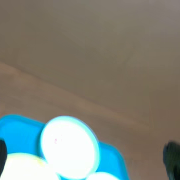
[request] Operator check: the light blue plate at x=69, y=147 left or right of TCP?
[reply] Left, judging by the image.
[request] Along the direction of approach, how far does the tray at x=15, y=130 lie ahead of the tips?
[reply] About 26.5 centimeters.
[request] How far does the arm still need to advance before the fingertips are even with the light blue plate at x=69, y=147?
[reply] 27.7 centimeters forward.
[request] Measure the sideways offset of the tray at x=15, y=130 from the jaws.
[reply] My estimate is 18.4 centimeters to the left.
